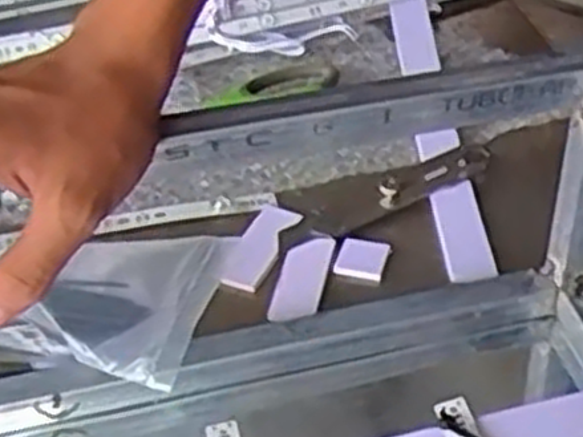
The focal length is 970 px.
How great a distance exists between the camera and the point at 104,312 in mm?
515

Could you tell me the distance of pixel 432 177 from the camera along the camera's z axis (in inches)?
24.20

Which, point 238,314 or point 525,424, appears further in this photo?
point 238,314

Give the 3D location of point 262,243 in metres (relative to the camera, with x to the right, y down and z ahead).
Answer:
(-0.017, 0.015, 0.578)

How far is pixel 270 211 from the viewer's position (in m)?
0.602

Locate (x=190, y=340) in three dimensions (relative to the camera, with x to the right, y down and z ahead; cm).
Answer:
(-5.0, 6.1, 48.6)

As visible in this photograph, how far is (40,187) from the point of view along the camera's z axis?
351 millimetres

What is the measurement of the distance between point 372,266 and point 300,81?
0.197 metres

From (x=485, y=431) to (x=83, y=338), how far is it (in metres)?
0.204

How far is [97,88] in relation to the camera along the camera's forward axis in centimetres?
36.6

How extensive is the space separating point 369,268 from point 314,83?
7.78 inches

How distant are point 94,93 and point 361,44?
1.309 ft

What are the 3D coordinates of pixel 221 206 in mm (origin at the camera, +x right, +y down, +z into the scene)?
(-43, -7, 613)

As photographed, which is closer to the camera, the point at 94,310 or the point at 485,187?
the point at 94,310

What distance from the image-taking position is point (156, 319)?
1.640ft

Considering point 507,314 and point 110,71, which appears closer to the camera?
point 110,71

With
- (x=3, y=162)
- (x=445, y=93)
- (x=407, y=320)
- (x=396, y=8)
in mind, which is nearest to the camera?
(x=3, y=162)

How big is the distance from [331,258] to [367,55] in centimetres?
21.4

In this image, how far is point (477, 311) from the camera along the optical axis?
1.672ft

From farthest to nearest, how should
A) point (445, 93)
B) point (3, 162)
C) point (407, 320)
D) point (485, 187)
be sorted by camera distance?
point (485, 187) > point (407, 320) > point (445, 93) > point (3, 162)

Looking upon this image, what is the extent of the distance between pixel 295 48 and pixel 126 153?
37.5 cm

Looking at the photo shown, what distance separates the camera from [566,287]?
51.2cm

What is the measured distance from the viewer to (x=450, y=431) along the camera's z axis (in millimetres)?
431
